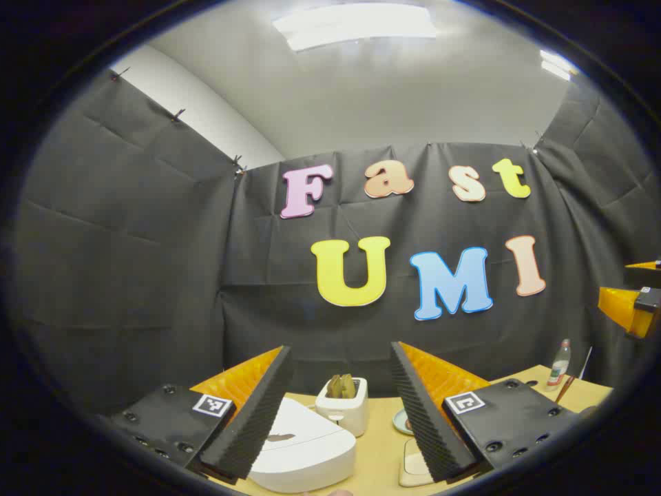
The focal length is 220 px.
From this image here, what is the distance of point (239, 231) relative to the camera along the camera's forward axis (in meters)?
1.175

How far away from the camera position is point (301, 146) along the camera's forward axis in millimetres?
2860

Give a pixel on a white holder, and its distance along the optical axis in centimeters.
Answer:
(343, 406), 43.5 centimeters

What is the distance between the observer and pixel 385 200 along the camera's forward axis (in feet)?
3.227

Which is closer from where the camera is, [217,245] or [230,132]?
[217,245]

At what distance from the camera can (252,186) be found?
1.289m

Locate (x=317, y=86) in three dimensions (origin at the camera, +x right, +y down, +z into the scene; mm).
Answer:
(-164, -2011, 1785)

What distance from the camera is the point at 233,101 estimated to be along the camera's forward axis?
1.930 meters

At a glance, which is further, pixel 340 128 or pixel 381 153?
pixel 340 128

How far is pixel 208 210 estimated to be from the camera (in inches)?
42.51

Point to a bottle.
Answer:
(559, 365)

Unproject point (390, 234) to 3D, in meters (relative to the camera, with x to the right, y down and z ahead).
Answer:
(0.258, -0.067, 0.927)

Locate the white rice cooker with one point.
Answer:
[299,448]

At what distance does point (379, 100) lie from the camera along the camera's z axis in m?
1.913

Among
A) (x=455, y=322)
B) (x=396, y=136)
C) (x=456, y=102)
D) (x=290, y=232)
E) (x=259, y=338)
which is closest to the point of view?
(x=455, y=322)

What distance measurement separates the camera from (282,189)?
1200mm

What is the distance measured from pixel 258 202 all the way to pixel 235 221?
0.189m

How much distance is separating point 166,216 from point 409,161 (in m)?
1.237

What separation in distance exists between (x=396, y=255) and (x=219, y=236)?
95.2cm

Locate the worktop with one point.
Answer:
(381,448)

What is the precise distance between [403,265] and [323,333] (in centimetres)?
46.4
